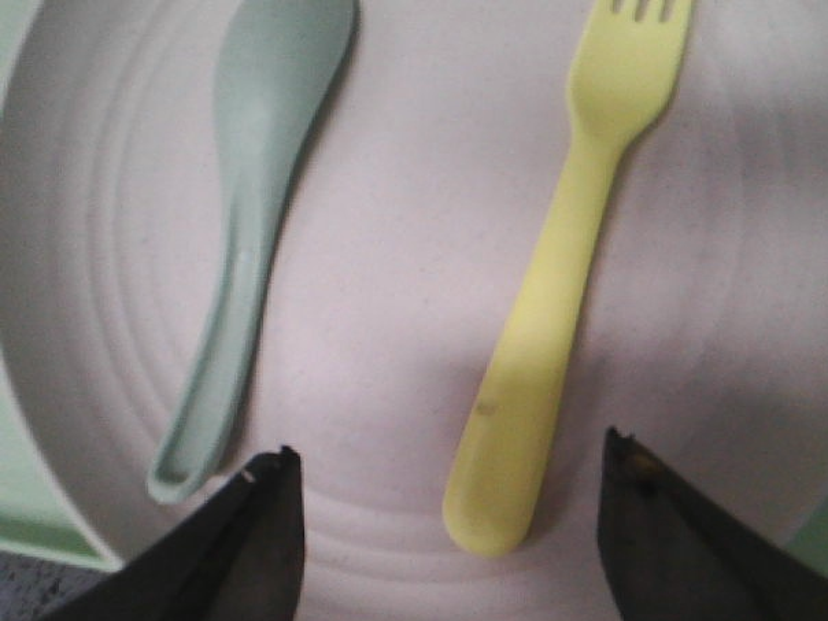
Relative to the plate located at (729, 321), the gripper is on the left.
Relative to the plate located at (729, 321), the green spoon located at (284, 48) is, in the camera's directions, 10.9 centimeters left, 6.9 centimeters up and 0.9 centimeters forward.
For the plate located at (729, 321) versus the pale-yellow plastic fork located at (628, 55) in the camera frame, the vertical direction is down.
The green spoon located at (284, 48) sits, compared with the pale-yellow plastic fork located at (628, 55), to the left in the photo.
